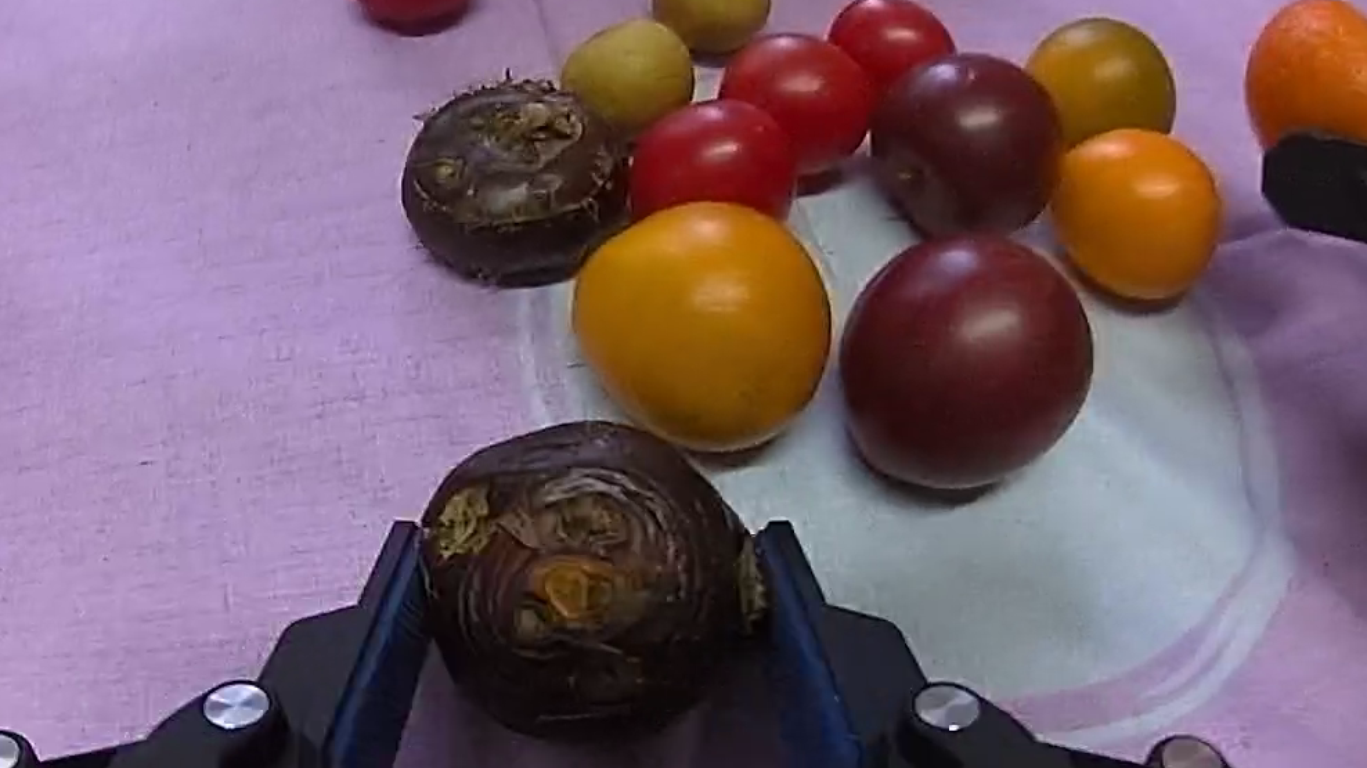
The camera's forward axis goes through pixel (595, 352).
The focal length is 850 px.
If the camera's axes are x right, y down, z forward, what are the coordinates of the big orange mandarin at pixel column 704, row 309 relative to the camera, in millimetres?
(16, -4, 116)
